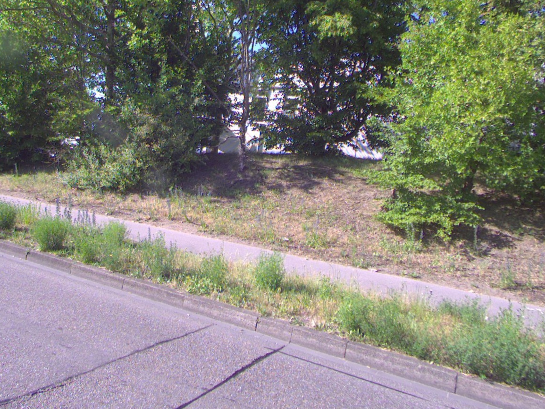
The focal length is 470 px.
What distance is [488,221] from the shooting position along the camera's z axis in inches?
431

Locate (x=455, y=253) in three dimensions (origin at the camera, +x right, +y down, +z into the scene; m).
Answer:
(3.58, 0.92, 9.86)

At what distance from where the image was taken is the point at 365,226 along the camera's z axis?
11.0 meters

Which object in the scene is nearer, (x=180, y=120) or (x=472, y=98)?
(x=472, y=98)

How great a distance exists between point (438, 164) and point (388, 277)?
11.0 ft

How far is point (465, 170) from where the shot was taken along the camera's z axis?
31.6ft

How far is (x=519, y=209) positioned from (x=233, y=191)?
22.5 feet

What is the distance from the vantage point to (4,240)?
7.46m

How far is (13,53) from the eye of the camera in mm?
14795

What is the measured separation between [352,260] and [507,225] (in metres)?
3.71

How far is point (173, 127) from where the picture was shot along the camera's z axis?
14.7 meters

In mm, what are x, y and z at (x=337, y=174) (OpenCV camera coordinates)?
(1850, -844, 13936)

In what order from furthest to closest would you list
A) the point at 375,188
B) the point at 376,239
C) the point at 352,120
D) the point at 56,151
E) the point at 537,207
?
the point at 352,120, the point at 56,151, the point at 375,188, the point at 537,207, the point at 376,239

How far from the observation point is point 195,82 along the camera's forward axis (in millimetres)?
17735

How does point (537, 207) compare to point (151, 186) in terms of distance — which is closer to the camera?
point (537, 207)

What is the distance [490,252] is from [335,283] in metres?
4.62

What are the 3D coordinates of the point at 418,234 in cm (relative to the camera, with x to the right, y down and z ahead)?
(307, 60, 1048)

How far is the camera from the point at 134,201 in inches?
508

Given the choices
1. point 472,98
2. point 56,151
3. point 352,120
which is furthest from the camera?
point 352,120

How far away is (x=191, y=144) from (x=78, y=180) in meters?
3.80

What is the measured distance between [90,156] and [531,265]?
476 inches

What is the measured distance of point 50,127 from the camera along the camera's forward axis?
1500 centimetres
